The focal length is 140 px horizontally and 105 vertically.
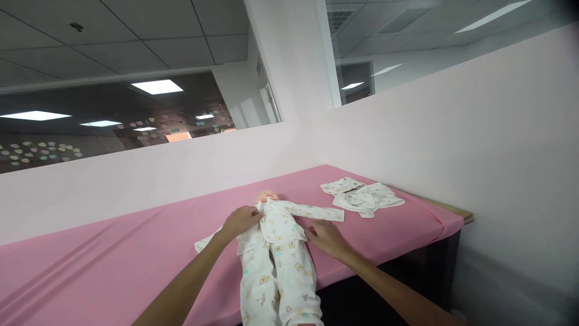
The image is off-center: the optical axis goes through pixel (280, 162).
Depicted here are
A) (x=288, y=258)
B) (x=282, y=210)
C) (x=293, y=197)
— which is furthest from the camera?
(x=293, y=197)

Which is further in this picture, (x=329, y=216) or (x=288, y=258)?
(x=329, y=216)

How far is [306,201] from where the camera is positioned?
64.0 centimetres

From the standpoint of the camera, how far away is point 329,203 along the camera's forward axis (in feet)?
1.944

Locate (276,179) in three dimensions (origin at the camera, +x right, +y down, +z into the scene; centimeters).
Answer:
(-2.7, 15.3, 100.0)

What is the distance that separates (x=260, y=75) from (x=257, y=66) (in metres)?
0.114

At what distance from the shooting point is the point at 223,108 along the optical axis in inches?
174.30

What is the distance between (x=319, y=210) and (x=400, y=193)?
339 millimetres

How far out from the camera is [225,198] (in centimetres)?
85.8

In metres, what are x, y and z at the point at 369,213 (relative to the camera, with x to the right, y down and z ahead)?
(0.299, 0.225, 0.482)

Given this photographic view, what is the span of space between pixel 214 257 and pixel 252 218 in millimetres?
127

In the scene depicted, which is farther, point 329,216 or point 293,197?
point 293,197

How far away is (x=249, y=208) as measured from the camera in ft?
1.337

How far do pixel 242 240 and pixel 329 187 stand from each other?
430 millimetres

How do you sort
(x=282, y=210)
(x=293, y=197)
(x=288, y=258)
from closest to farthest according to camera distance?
(x=288, y=258), (x=282, y=210), (x=293, y=197)

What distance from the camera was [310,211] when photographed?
50.8 centimetres

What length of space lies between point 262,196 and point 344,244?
32.9 cm

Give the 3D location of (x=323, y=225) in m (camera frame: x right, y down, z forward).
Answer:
(0.121, 0.231, 0.397)

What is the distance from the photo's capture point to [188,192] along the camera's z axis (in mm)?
1072

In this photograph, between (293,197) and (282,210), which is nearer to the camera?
(282,210)

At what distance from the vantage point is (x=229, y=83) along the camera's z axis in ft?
6.670

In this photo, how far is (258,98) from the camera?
2.043 meters

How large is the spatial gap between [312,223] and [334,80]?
0.933m
